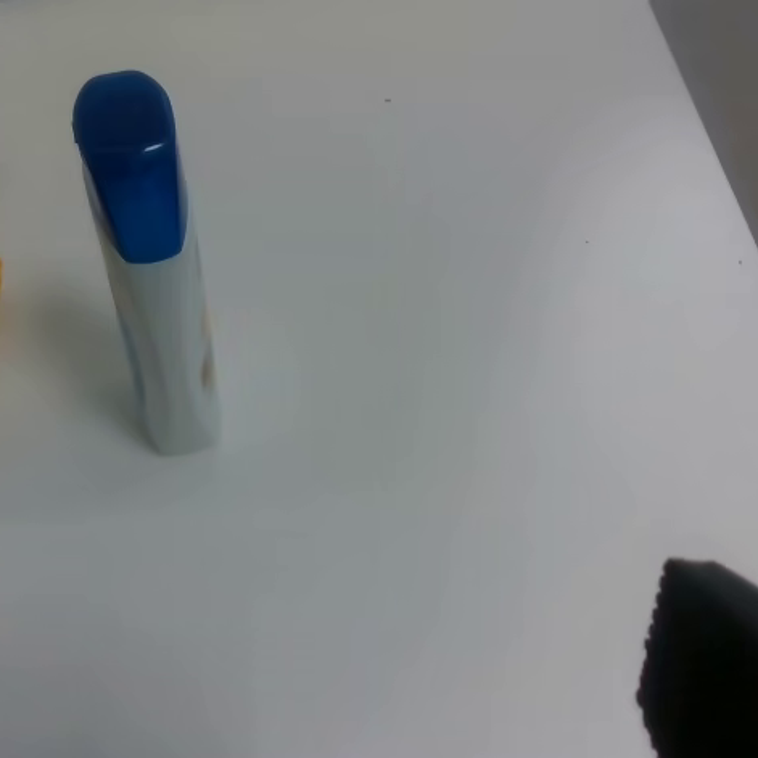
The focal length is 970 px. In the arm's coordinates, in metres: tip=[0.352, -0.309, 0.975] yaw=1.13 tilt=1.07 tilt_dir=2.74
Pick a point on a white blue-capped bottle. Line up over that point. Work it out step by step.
White blue-capped bottle: pixel (147, 266)
Spot straight below the gripper: below the picture
Error right in the picture ~ -0.049 m
Error up in the picture ~ 0.188 m
Picture right, in the arm's axes = (cos(yaw), sin(yaw)) = (cos(1.13), sin(1.13)) = (0.427, 0.904)
Picture up, in the arm's axes = (-sin(yaw), cos(yaw)) = (-0.904, 0.427)
Move = error right * picture right + error up * picture up = -0.049 * (0.427, 0.904) + 0.188 * (-0.904, 0.427) = (-0.191, 0.036) m
Goal = tip + move = (0.352, -0.309) + (-0.191, 0.036) = (0.161, -0.273) m
Length of the move = sqrt((-0.191)**2 + 0.036**2) = 0.194 m
Already lined up (within 0.02 m)? 0.194 >= 0.02, so no
